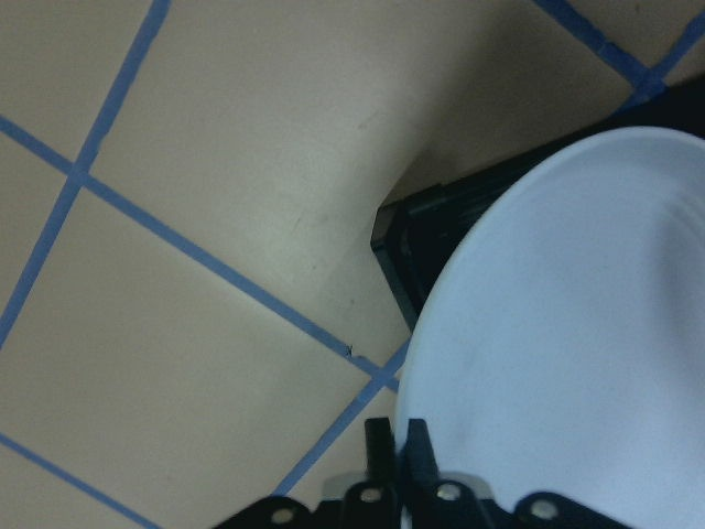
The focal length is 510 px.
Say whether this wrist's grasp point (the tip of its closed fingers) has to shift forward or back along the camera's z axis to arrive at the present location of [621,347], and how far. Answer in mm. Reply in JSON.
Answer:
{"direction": "forward", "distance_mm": 34}

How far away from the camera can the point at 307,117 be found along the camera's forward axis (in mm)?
291

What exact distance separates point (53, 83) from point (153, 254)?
0.11m

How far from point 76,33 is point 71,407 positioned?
0.26 metres

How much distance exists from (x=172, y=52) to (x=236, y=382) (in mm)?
215

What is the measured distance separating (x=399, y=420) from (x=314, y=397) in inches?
8.32

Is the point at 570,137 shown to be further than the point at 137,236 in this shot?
No

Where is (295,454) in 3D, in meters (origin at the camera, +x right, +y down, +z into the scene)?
(-0.044, 0.138, 0.376)

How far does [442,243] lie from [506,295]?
0.12 meters

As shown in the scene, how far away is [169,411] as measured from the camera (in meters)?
0.37

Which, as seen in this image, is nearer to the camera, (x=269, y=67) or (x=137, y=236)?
(x=269, y=67)

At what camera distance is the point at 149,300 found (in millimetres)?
341

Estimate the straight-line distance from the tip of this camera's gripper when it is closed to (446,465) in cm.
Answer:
2.1

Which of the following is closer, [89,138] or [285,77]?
[285,77]

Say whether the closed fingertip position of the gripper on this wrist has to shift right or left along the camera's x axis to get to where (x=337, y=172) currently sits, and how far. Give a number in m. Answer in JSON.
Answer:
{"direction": "left", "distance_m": 0.023}

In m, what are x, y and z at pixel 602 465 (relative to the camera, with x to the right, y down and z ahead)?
(0.096, 0.077, 0.198)

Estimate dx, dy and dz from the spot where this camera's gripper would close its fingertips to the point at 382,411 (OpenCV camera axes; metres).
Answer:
(0.007, 0.044, 0.196)

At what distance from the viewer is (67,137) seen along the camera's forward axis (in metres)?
0.31

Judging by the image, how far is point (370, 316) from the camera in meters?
0.33

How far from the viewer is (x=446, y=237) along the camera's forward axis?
11.34 inches

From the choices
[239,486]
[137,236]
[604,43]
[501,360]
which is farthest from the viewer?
[239,486]

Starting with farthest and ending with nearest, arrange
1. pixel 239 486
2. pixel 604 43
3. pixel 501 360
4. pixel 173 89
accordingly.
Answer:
1. pixel 239 486
2. pixel 173 89
3. pixel 604 43
4. pixel 501 360

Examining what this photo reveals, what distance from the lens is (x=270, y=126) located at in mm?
295

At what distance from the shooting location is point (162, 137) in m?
0.30

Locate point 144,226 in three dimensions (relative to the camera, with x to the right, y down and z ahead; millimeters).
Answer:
(-133, -25, 323)

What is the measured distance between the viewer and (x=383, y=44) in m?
0.27

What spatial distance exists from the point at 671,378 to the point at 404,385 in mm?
121
